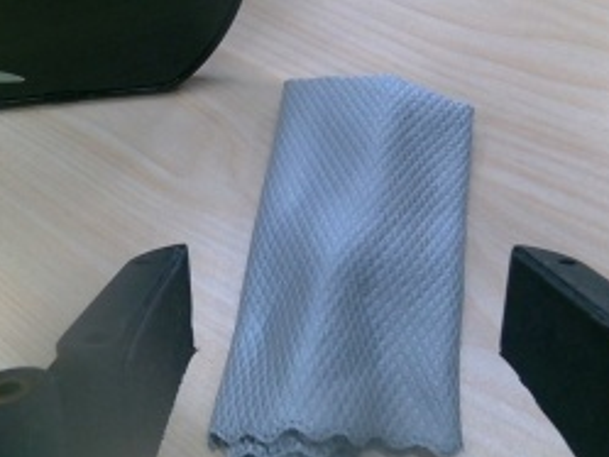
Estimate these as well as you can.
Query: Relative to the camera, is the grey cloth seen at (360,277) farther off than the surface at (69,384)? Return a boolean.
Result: true
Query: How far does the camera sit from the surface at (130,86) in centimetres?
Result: The range from the camera to the surface at (130,86) is 21.8 cm.
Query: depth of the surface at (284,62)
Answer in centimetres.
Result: Relative to the camera, the surface at (284,62) sits at a depth of 22.6 cm.
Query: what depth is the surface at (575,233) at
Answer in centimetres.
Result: From the lens, the surface at (575,233) is about 18.2 cm away.
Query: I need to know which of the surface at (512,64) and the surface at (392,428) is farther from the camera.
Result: Of the pair the surface at (512,64) and the surface at (392,428), the one farther out is the surface at (512,64).
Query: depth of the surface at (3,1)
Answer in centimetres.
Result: The camera sees the surface at (3,1) at a depth of 18.7 cm.
